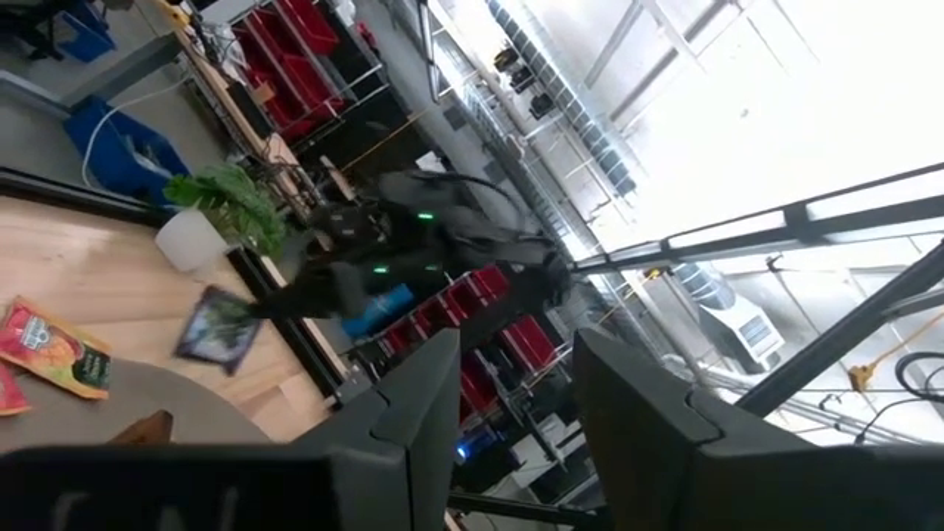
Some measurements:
sideways move needed to align with the orange sachet located at (x=44, y=345)?
A: 313 mm to the right B: 313 mm to the left

B: 313 mm to the left

Tell me the along-axis distance from the gripper's tips to the orange sachet located at (x=44, y=345).
A: 311 mm B: 196 mm

B: 196 mm

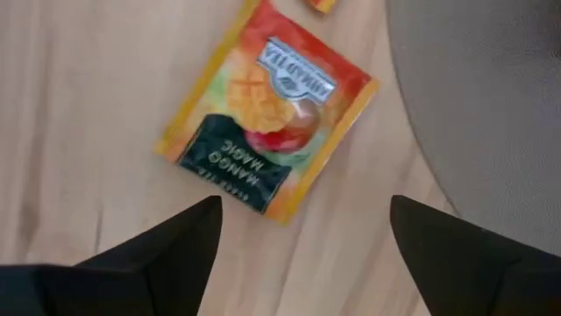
sideways move needed to align with the orange-yellow Ahmad tea sachet located at (x=277, y=100)?

12 mm to the left.

Tell me the along-axis distance from the gripper's tips to the orange-yellow Ahmad tea sachet located at (x=277, y=100).
A: 51 mm B: 32 mm C: 21 mm

C: 21 mm

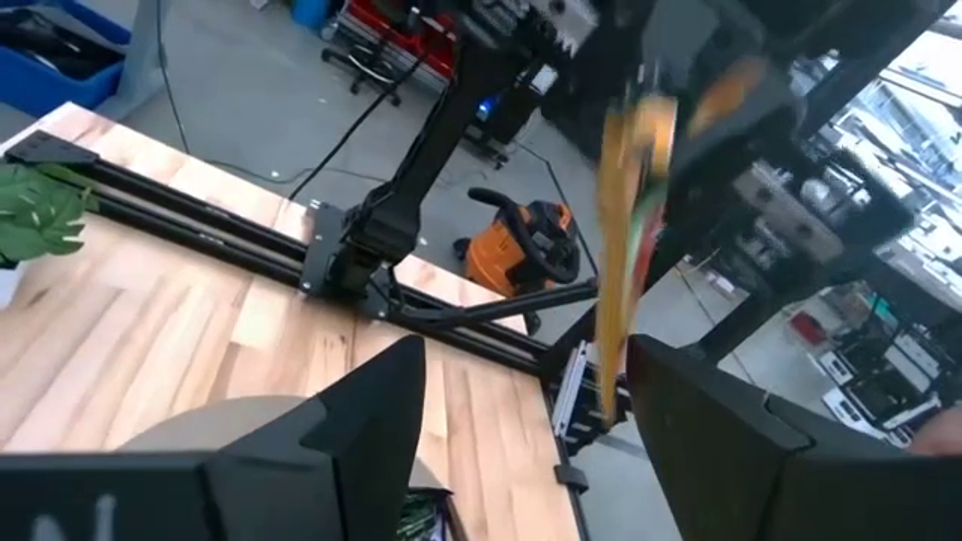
sideways move needed to align with the potted plant?
A: 352 mm to the right B: 352 mm to the left

B: 352 mm to the left

Tell me the along-axis distance from the gripper's tips to the potted plant.
A: 562 mm B: 63 mm C: 131 mm D: 272 mm

D: 272 mm

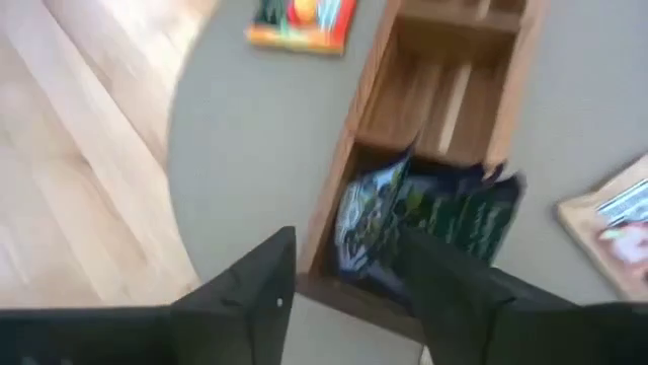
sideways move needed to align with the wooden tray located at (x=449, y=60)?
A: 73 mm to the right B: 73 mm to the left

A: 73 mm to the right

Tell me the along-axis distance from the gripper's tips to the wooden tray located at (x=449, y=60).
A: 434 mm B: 197 mm C: 132 mm D: 292 mm

C: 132 mm

